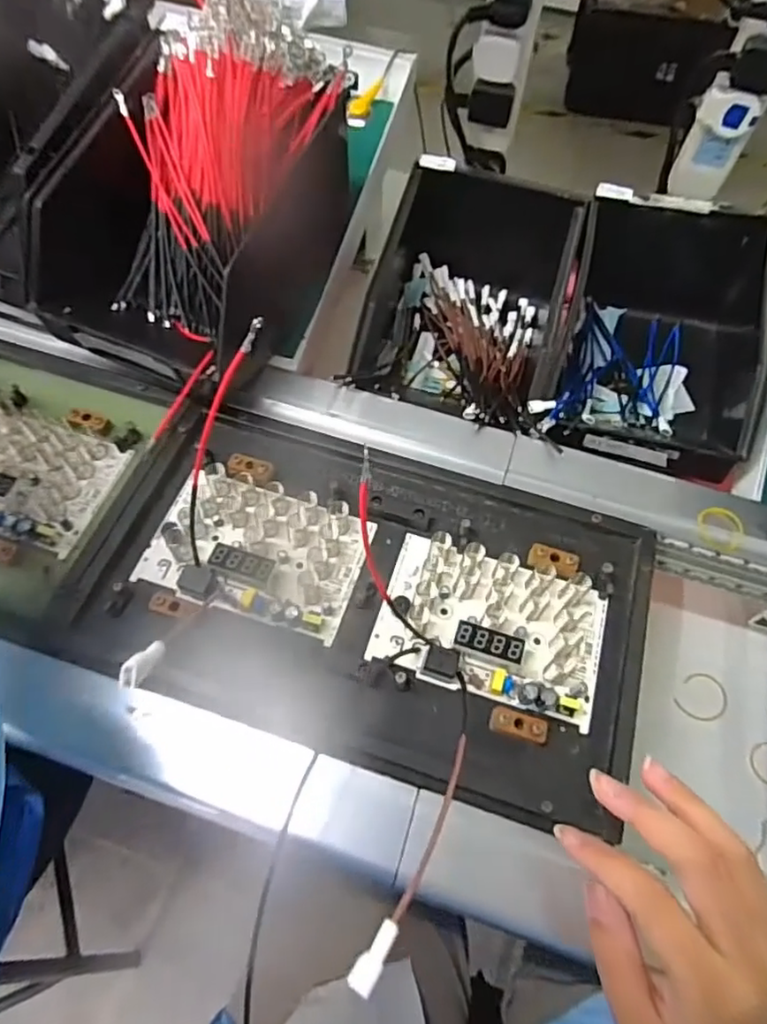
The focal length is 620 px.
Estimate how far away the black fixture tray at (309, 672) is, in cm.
39.0
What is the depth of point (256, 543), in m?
0.39
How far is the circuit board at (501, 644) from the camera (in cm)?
37.9
